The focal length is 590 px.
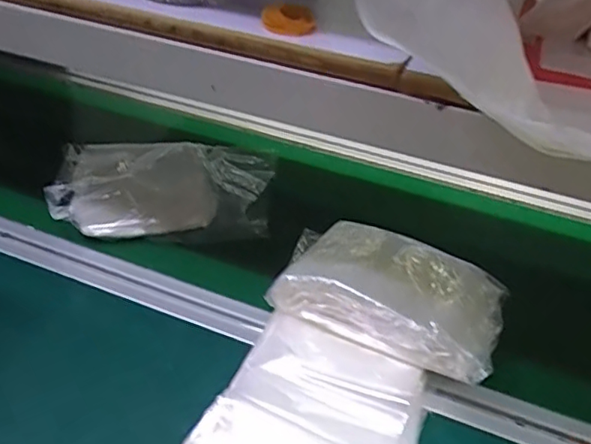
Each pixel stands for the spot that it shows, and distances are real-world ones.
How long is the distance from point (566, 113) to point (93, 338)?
37.1cm

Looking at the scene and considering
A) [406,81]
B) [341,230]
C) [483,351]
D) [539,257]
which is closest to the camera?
[406,81]

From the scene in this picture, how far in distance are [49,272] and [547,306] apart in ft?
1.869

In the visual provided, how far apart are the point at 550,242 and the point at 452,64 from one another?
434 millimetres

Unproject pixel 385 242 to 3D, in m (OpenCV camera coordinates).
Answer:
(0.081, 0.018, 0.524)

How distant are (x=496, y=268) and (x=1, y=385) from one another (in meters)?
0.519

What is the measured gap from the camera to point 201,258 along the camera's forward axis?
569mm

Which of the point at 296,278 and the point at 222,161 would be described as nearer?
the point at 296,278

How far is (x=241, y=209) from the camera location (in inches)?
21.70

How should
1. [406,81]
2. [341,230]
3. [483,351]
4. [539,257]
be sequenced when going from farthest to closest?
[539,257] → [341,230] → [483,351] → [406,81]

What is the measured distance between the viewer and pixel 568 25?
0.427 meters

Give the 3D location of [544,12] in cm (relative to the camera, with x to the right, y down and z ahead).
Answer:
(18.4, -15.5, 43.2)

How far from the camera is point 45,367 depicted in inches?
17.39

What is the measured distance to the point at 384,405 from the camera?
1.357 ft

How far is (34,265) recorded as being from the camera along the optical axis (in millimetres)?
532

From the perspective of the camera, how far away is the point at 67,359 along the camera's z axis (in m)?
0.450

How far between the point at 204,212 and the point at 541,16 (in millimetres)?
335

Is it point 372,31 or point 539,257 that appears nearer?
point 372,31

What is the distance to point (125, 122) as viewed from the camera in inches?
34.24

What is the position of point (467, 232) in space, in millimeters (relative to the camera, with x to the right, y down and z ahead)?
(191, 12, 650)

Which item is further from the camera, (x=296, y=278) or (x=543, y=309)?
(x=543, y=309)

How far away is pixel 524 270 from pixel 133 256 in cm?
44.4

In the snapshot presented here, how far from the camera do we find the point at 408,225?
2.058 ft
